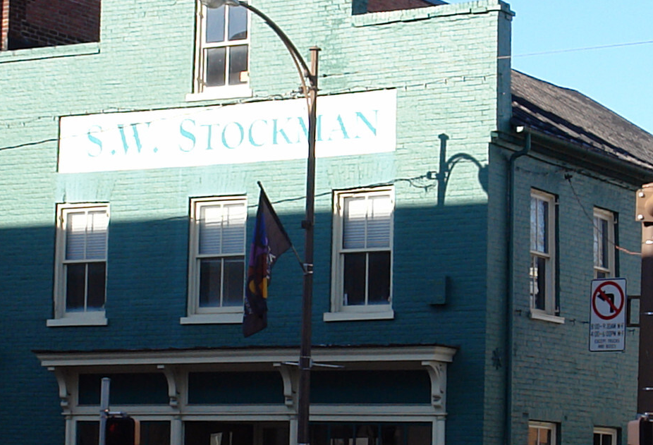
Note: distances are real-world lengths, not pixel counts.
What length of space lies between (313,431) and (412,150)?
4.24 meters

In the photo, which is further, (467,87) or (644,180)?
(644,180)

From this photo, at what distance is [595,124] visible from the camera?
28621 millimetres

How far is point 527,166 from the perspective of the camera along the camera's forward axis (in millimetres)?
22867

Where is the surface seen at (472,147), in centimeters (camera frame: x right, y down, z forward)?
(200, -103, 2205)

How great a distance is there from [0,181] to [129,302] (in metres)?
3.26

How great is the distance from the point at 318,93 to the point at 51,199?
5.12 m

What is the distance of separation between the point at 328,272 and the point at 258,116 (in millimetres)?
2653

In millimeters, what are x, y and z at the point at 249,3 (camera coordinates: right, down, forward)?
(-1132, -3251, 24015)

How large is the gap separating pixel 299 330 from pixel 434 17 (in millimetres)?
4811

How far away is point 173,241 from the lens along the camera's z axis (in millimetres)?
24262

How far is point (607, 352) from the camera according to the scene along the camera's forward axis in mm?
24930

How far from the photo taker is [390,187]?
22673 millimetres

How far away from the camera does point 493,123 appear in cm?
2198

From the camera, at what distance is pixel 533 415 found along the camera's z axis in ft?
74.5

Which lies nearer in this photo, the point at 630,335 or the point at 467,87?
the point at 467,87

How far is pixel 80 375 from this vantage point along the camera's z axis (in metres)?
24.5

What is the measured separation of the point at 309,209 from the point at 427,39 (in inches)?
147

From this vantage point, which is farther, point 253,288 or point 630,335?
point 630,335

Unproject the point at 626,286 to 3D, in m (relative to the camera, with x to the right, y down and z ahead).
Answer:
(4.79, 1.02, 25.53)

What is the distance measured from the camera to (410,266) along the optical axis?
2225 cm
